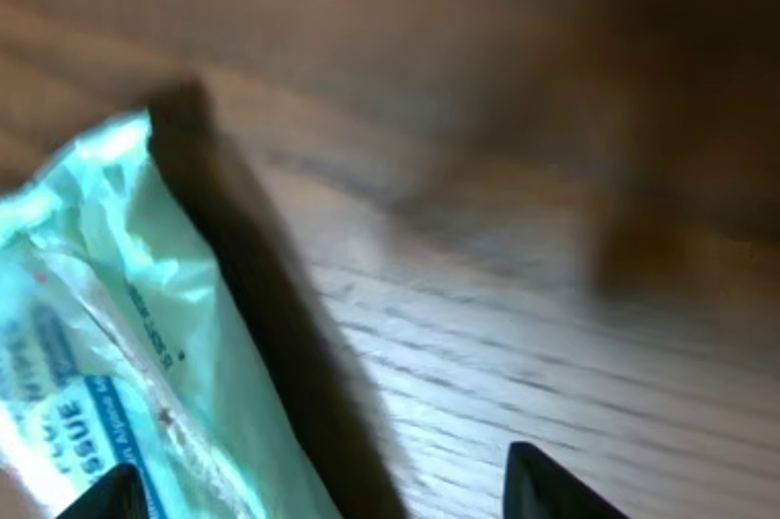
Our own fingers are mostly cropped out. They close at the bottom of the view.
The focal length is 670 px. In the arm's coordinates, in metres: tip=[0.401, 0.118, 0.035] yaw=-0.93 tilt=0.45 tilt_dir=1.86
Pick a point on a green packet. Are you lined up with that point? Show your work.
Green packet: at (68, 343)
Spot straight below the gripper: (396, 388)
Offset right in the image: about -0.052 m
Offset up in the image: about 0.012 m
Image right, in the arm's axes = (cos(yaw), sin(yaw)) = (cos(-0.93), sin(-0.93)) = (0.598, -0.802)
Image up, in the arm's axes = (-sin(yaw), cos(yaw)) = (0.802, 0.598)
Move = offset right * image right + offset up * image up = -0.052 * (0.598, -0.802) + 0.012 * (0.802, 0.598) = (-0.021, 0.049) m
Goal = tip + move = (0.401, 0.118) + (-0.021, 0.049) = (0.380, 0.167) m
Length of the move = sqrt((-0.021)^2 + 0.049^2) = 0.053 m
Lined up (within 0.02 m)? 0.053 >= 0.02, so no
